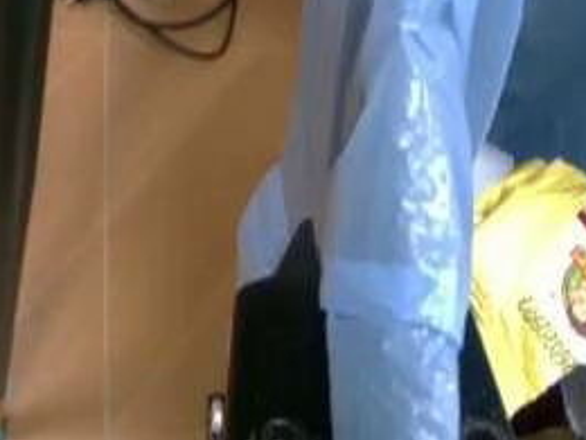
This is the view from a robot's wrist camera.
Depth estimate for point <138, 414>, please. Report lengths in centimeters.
~78.2cm.
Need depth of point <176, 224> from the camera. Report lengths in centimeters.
~86.5cm.
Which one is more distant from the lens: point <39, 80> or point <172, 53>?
Point <172, 53>.
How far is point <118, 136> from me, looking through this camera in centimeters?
~88.1cm.
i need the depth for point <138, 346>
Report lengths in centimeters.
~80.7cm.
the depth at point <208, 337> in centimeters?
~83.0cm.
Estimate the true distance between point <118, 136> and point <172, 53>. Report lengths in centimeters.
~11.6cm.
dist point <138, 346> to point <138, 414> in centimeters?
~5.8cm.
